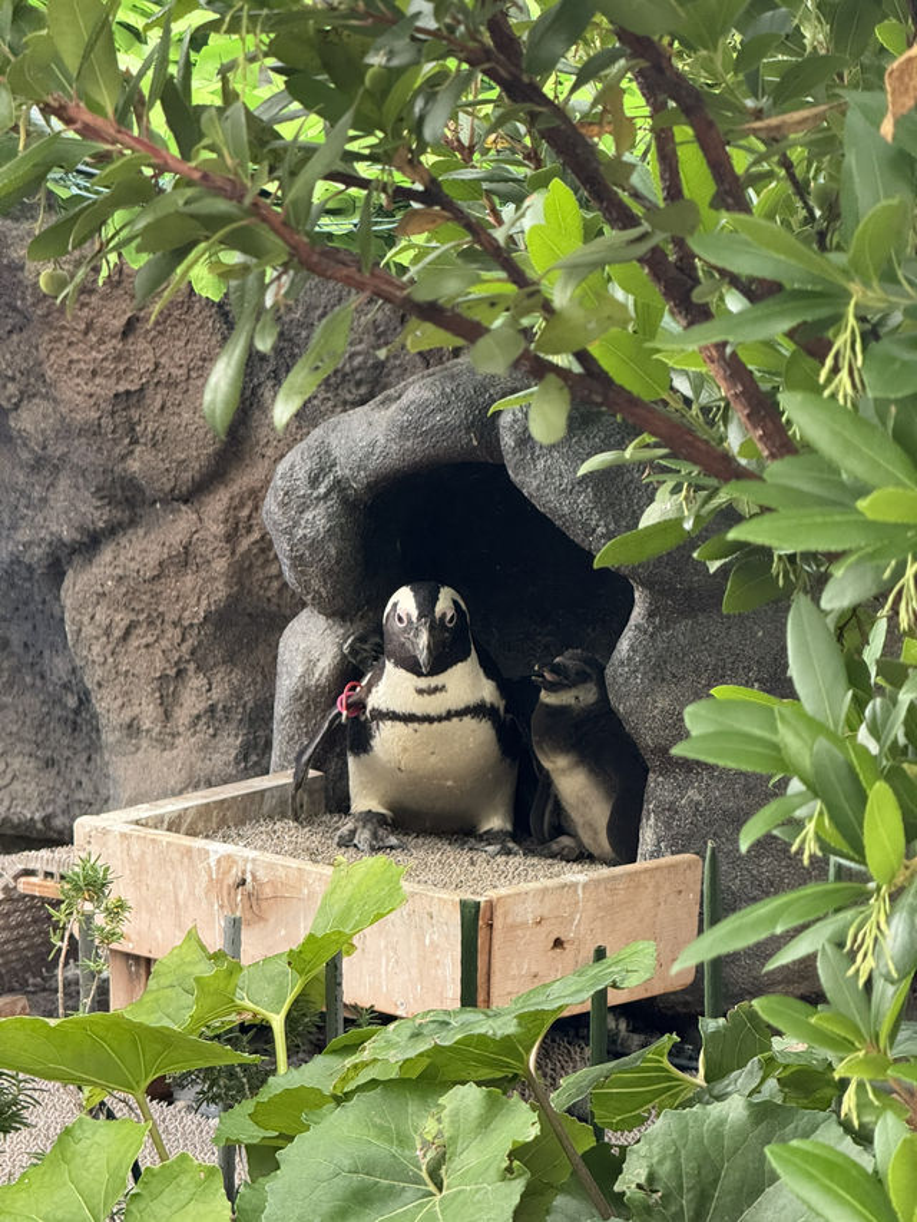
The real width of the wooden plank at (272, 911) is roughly 20 cm.
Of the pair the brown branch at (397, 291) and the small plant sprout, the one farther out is the small plant sprout.
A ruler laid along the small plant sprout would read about 22 cm.
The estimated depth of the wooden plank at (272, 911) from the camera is 413 cm.
